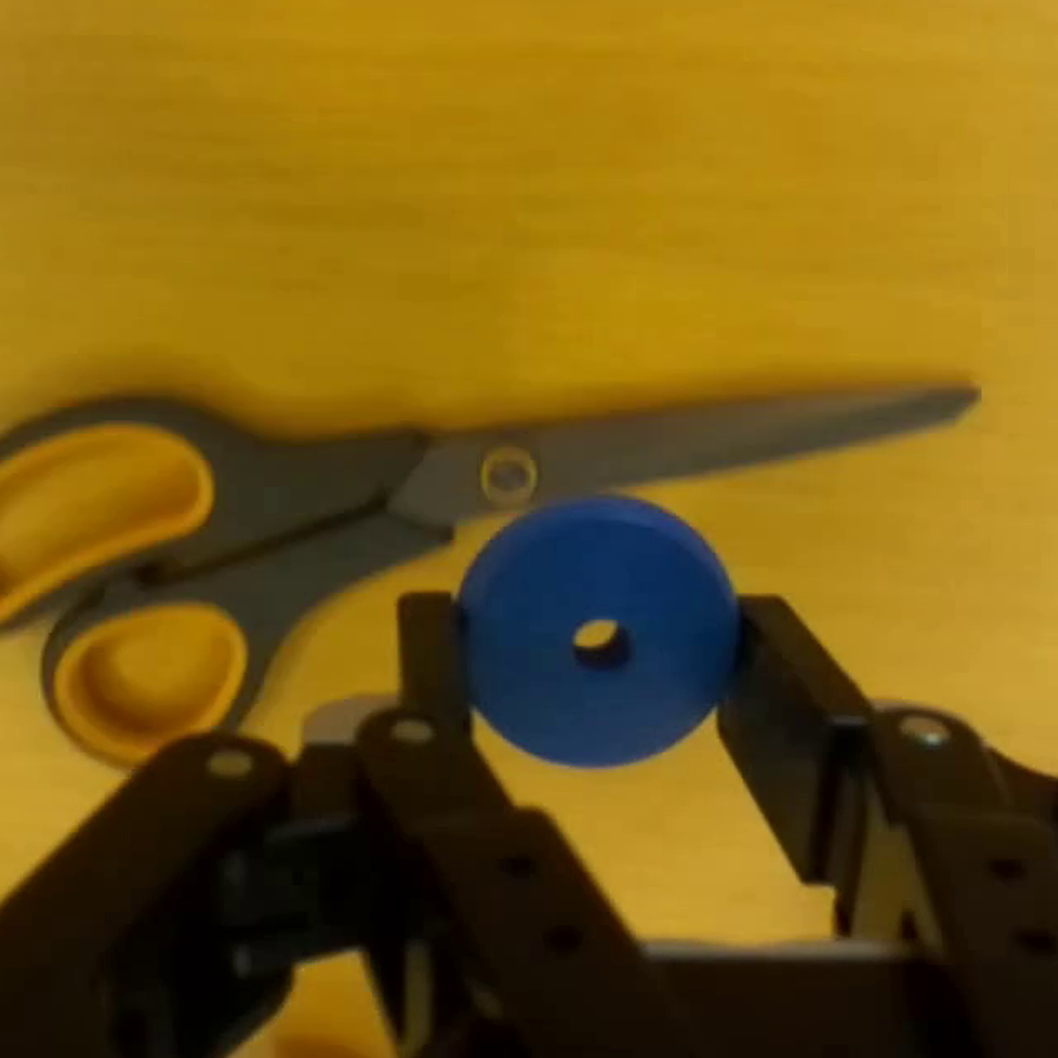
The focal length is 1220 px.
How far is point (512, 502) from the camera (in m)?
0.22
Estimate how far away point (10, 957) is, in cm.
9.2
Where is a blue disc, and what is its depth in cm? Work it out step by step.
Location: (595, 688)
Opposite edges: (588, 498), (613, 764)
Apparent size = √((613 − 588)² + (764 − 498)²) = 267 px
Real size ≈ 3.7 cm
Depth = focal length × real size ÷ apparent size = 1220 × 3.7 ÷ 267 = 16.9 cm
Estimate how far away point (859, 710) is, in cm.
13.2
